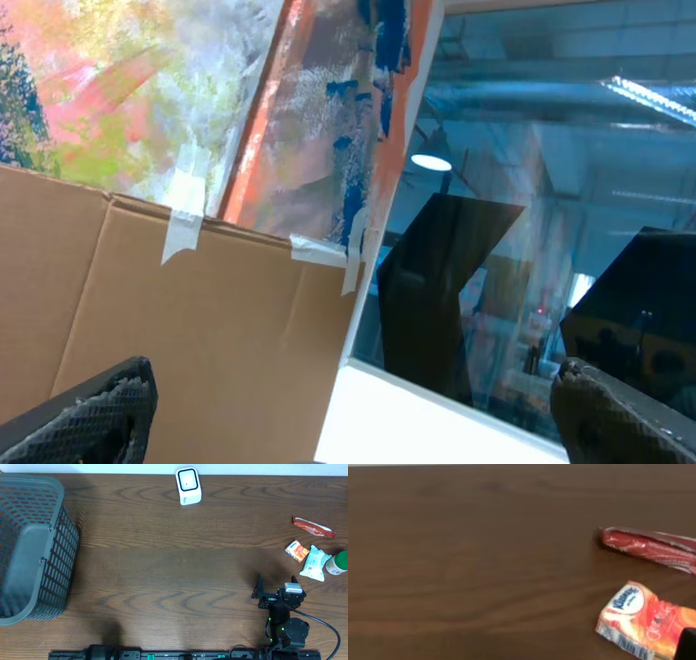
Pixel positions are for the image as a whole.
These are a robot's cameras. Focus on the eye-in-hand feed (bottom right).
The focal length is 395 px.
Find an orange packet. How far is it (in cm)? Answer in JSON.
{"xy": [639, 625], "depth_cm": 30.5}
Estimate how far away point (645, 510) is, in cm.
51.0
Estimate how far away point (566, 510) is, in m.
0.505
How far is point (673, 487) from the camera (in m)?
0.573
